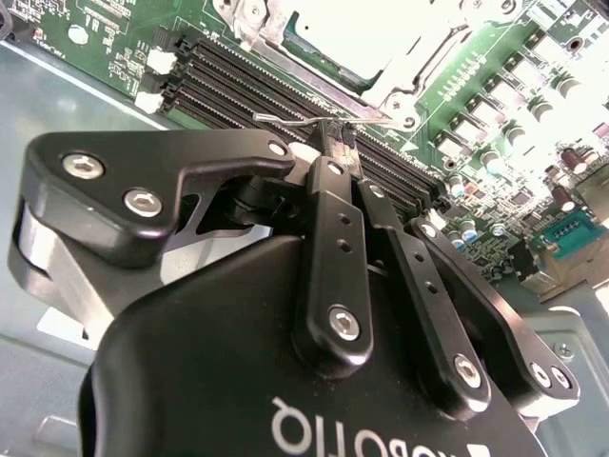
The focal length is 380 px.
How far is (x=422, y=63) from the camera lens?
15.5 cm

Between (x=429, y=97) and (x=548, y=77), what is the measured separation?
4.8 cm

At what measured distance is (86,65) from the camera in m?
0.176

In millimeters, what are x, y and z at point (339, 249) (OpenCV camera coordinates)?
(9, 5, 89)

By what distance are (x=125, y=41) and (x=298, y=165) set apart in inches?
4.19

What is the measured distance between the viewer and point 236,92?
173 mm

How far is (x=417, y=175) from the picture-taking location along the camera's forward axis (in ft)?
0.621

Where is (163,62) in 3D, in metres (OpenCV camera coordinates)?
(-0.057, -0.067, 0.153)

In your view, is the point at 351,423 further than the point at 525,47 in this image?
No

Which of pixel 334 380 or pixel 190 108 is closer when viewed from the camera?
pixel 334 380

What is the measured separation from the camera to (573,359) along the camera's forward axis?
16.4 cm

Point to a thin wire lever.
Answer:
[290,122]

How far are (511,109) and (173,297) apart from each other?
0.167 meters

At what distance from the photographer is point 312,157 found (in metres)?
0.137

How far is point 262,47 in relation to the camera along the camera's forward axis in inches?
6.26

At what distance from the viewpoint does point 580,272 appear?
0.192m

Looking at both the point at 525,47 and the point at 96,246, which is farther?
the point at 525,47

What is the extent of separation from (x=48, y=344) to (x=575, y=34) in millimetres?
212
